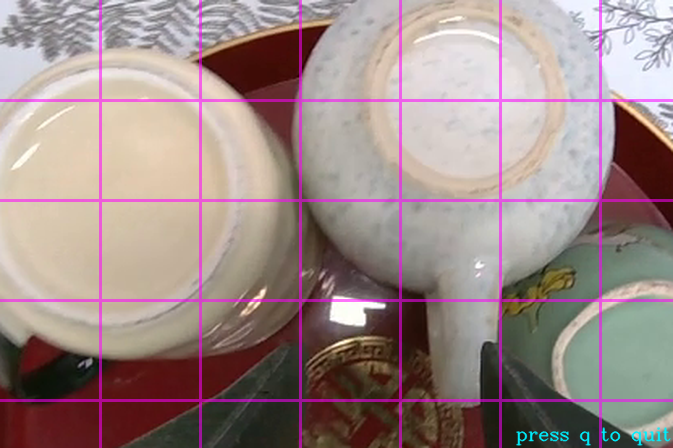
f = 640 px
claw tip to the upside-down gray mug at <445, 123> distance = 6.0 cm.
